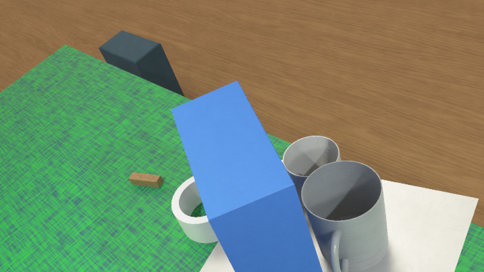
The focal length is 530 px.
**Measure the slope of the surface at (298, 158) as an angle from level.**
87°

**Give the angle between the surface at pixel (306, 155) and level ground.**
87°

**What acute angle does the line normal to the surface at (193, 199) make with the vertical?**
90°

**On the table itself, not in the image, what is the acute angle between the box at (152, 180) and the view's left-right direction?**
21°

